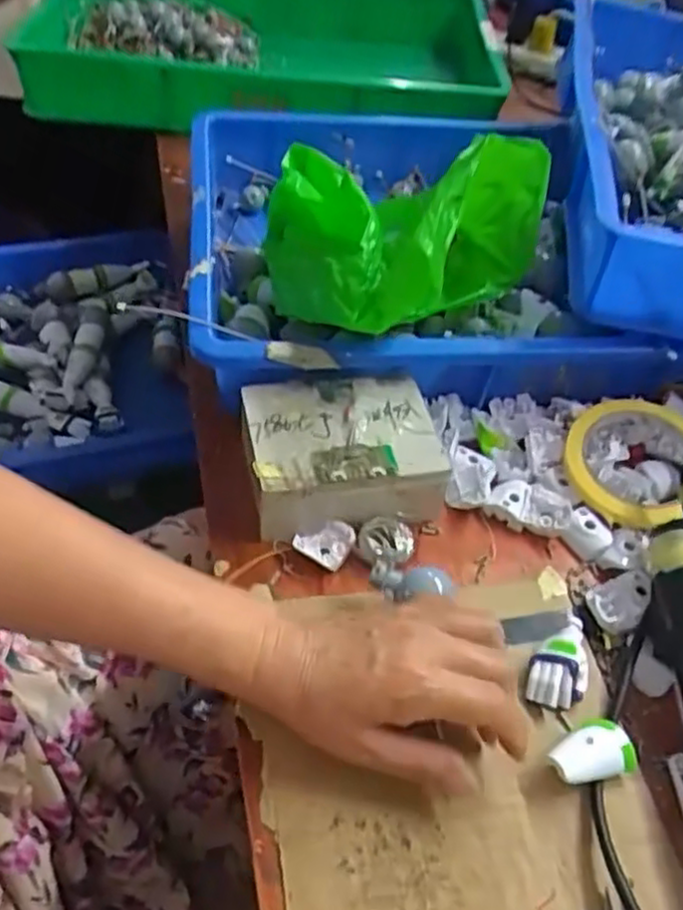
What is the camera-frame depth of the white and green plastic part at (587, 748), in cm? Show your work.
Opposite edges: (551, 765), (631, 740)
Physical size across the view ≈ 4.3 cm
Size in the image = sqrt((631 - 551)^2 + (765 - 740)^2) = 84 px
Focal length ≈ 730 px
Depth = focal length * physical size / size in the image = 730 * 4.3 / 84 = 37.4 cm
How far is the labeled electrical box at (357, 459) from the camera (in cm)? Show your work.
Opposite edges: (247, 459), (448, 459)
Physical size across the view ≈ 13.5 cm
Size in the image = 448 - 247 = 201 px
Depth = focal length * physical size / size in the image = 730 * 13.5 / 201 = 49.0 cm
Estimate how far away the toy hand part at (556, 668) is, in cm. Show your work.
Opposite edges: (572, 614), (555, 711)
Physical size across the view ≈ 5.6 cm
Size in the image = sqrt((572 - 555)^2 + (711 - 614)^2) = 98 px
Depth = focal length * physical size / size in the image = 730 * 5.6 / 98 = 41.7 cm
